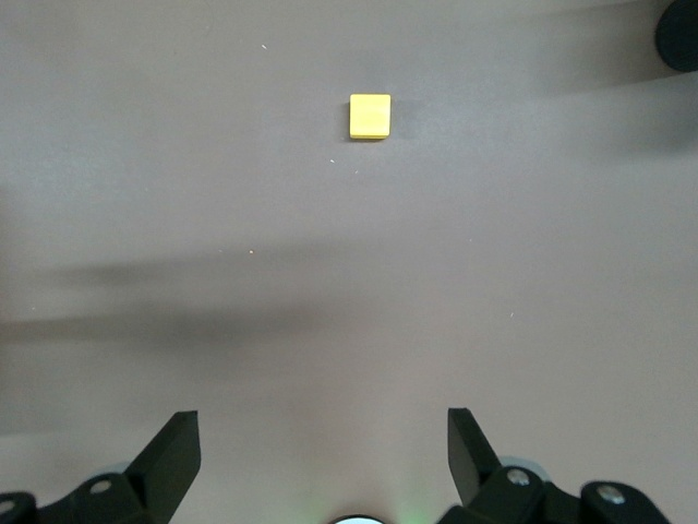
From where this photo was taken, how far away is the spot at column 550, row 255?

About 60.1 cm

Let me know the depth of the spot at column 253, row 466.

About 67.4 cm

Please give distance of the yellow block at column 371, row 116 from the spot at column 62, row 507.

About 49.6 cm

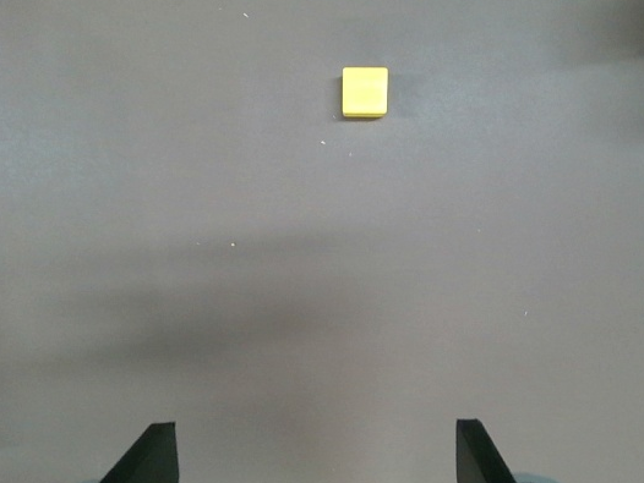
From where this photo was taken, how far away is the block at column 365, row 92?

About 52.9 cm

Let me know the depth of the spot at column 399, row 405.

About 63.4 cm

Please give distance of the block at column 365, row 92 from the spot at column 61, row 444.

About 63.5 cm

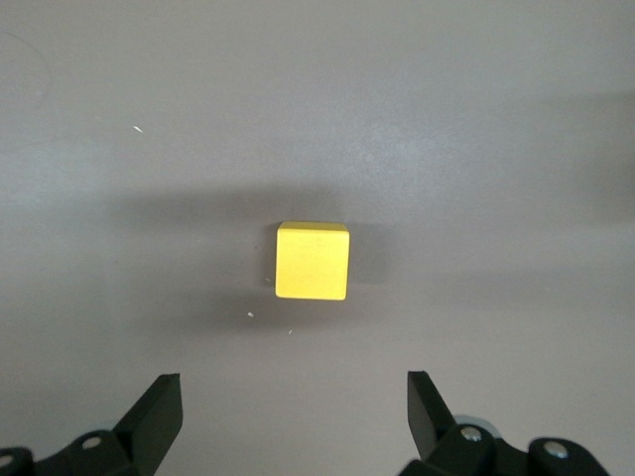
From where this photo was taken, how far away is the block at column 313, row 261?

About 26.6 cm

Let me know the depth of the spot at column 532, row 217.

About 31.0 cm

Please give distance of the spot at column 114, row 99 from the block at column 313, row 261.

About 20.0 cm

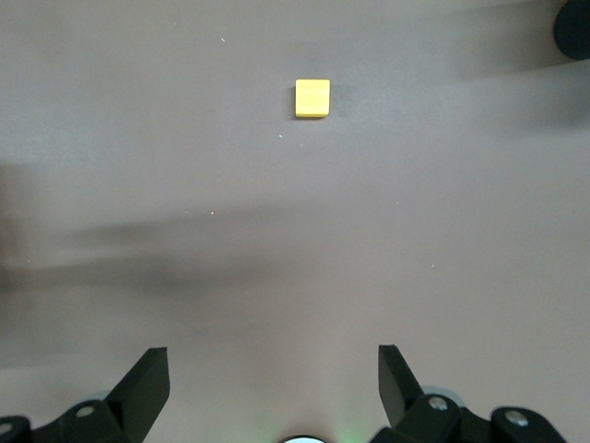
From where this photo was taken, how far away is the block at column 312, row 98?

About 52.5 cm

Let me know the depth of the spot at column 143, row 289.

About 63.5 cm

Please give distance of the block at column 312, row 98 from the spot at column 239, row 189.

About 19.0 cm

